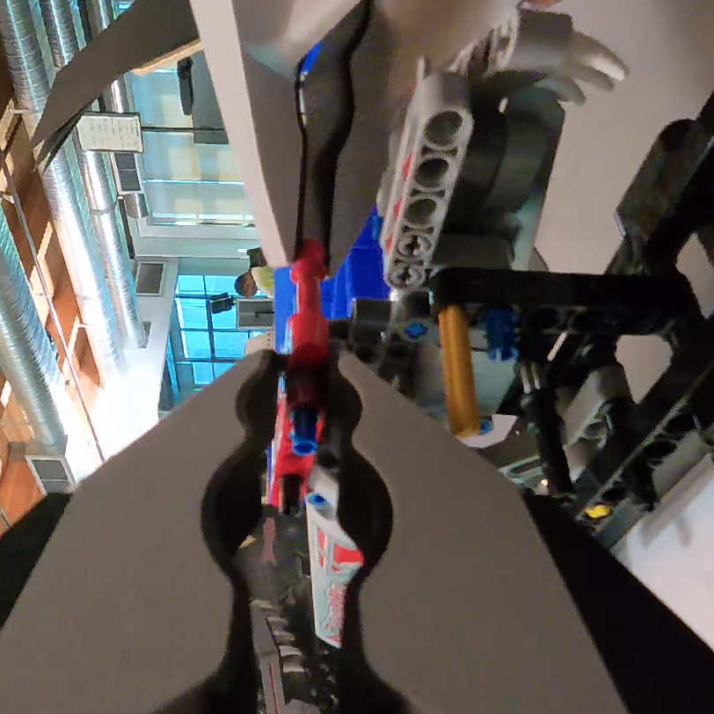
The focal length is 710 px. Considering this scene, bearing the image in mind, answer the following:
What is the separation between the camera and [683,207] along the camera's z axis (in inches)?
5.02

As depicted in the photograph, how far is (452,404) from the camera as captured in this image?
127 mm

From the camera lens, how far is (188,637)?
0.071 metres

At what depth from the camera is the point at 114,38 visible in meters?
1.212

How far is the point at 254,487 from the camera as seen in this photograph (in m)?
0.106

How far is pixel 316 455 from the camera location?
0.155 meters

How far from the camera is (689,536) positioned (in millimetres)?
161

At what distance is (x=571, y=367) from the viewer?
0.474ft

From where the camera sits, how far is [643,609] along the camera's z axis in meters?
0.080
